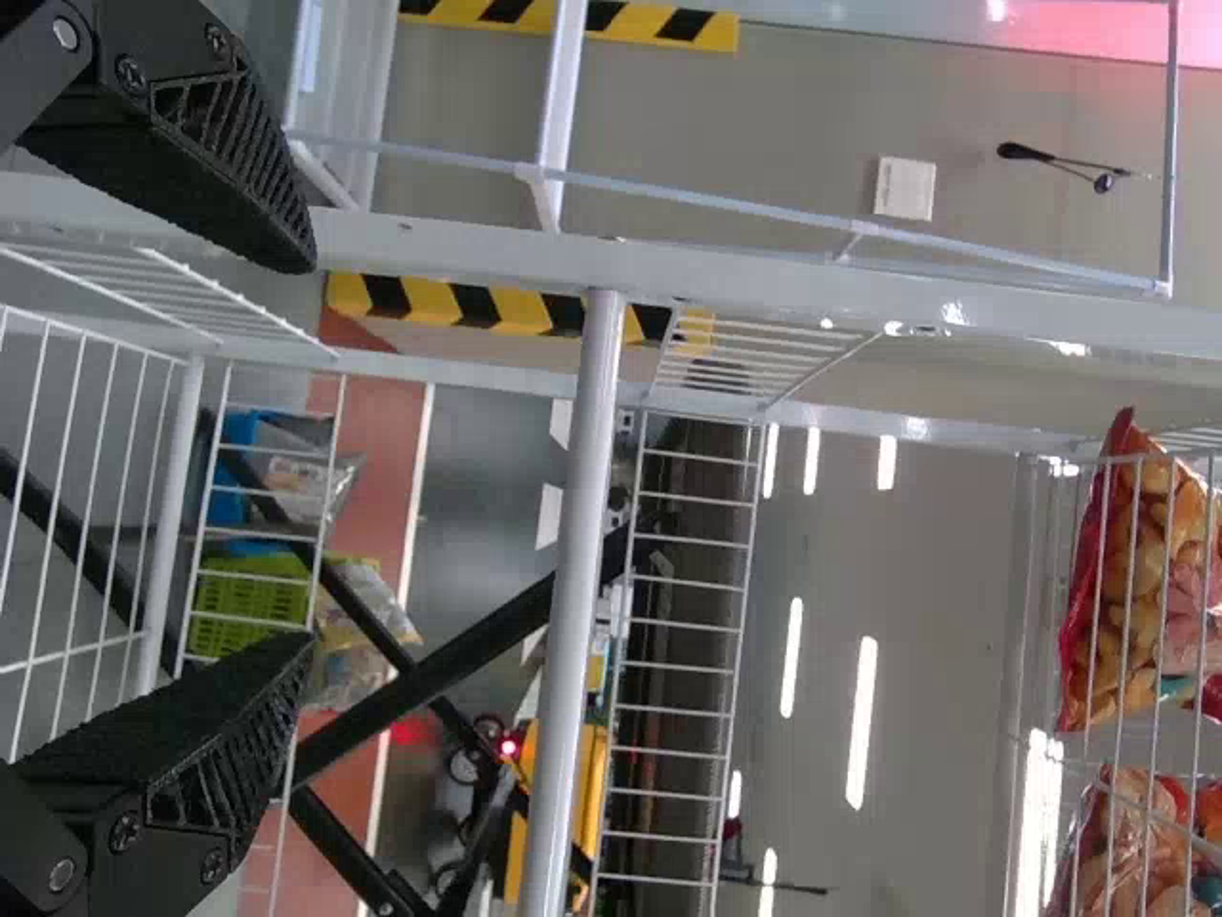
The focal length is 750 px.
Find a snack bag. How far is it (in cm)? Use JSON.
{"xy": [1169, 488], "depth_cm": 34.9}
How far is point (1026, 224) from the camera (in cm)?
150.2
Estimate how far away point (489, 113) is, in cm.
155.3
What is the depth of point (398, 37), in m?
1.585
